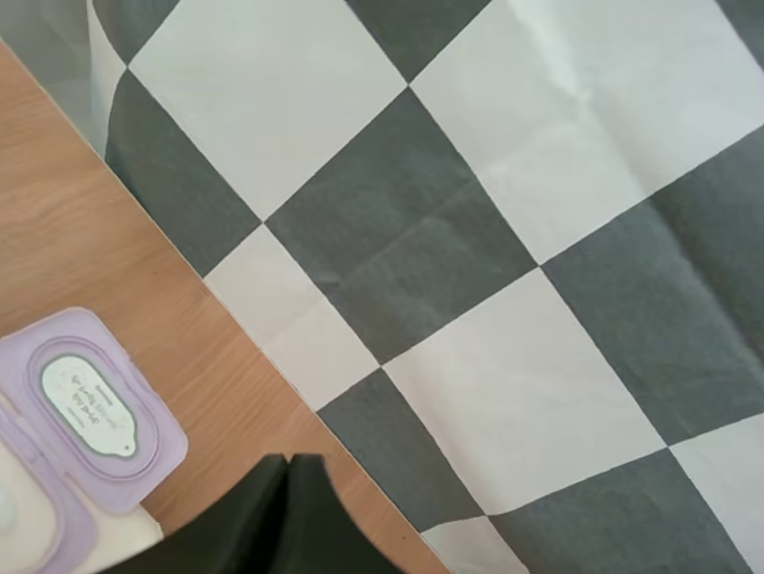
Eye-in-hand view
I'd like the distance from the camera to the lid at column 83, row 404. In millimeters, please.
287 millimeters.
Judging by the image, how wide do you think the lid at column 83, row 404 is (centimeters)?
6.7 centimeters.
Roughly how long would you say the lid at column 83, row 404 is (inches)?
4.3 inches.
